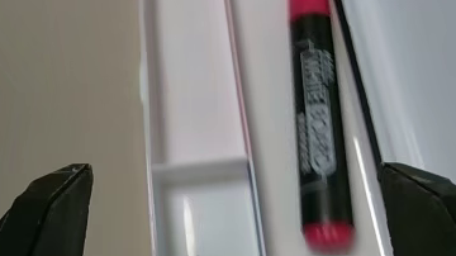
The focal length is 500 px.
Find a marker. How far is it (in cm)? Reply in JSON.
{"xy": [326, 211], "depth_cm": 16.8}
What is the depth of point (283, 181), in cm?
18.8
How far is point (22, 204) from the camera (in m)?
0.098
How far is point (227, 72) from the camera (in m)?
0.209
